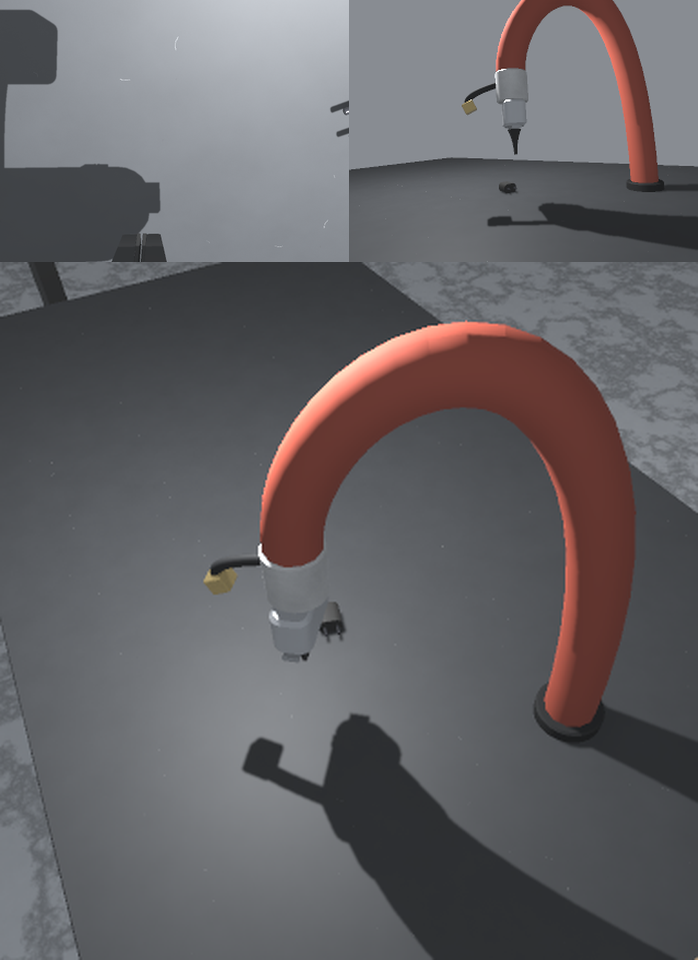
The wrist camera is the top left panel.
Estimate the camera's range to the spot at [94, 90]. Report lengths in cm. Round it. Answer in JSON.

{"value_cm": 22}

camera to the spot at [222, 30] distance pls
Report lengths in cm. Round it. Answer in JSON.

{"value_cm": 21}

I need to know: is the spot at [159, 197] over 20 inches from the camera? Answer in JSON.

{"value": false}

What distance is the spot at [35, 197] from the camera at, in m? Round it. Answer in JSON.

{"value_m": 0.26}

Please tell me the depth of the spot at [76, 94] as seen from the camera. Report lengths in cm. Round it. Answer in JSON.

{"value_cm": 22}

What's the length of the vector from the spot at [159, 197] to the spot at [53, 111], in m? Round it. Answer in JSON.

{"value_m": 0.10}

